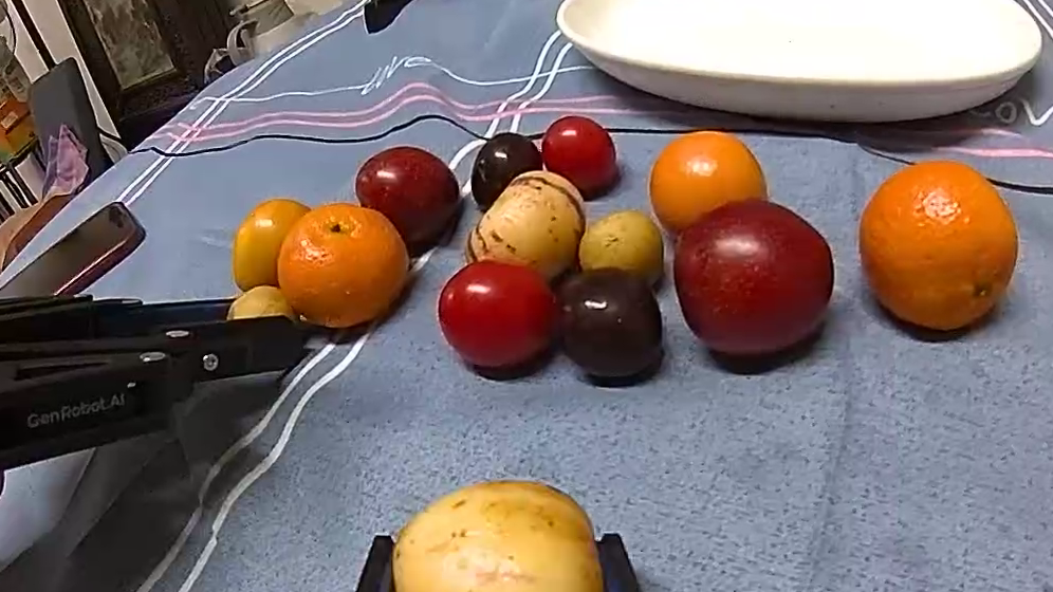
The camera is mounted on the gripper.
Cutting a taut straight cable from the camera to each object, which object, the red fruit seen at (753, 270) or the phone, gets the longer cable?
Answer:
the phone
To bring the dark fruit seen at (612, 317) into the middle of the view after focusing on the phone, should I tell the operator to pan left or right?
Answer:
right
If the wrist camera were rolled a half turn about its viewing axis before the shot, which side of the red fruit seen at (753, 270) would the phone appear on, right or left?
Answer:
right
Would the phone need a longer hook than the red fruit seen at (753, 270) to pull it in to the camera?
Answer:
yes
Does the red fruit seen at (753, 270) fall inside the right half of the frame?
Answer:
yes
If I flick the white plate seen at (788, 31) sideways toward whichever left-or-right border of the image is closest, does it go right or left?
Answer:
right
